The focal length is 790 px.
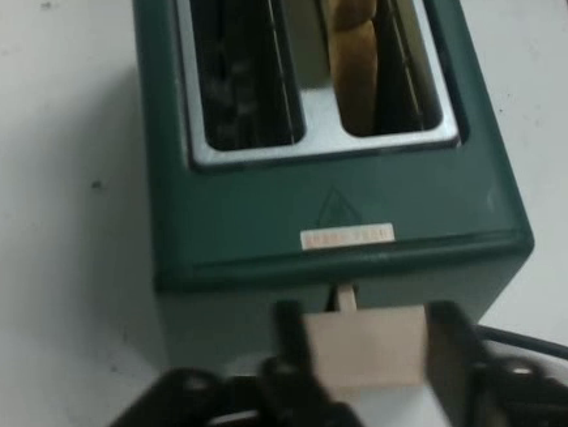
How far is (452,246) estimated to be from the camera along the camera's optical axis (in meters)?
0.259

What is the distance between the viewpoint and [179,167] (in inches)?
10.37

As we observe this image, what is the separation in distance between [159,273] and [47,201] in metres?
0.202

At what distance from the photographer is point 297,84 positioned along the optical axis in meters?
0.282

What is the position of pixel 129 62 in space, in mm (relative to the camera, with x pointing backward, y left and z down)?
(-473, 93, -92)

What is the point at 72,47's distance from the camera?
47.6 centimetres

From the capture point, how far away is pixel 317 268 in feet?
0.831

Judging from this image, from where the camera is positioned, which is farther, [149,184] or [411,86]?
[411,86]

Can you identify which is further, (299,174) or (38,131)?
(38,131)

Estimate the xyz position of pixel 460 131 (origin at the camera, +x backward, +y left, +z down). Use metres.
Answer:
(-0.280, -0.061, -0.029)

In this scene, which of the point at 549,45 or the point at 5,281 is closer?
the point at 5,281

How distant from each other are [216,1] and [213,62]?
0.029 metres

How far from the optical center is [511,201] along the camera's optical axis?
0.266 metres

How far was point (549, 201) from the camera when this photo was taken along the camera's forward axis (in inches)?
17.52

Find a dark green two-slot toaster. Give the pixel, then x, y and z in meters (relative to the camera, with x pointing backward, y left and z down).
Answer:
(340, 239), at (-0.255, -0.018, 0.008)

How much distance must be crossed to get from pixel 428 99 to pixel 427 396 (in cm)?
17.1

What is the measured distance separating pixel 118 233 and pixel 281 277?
7.60 inches

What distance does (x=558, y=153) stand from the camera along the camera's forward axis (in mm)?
458
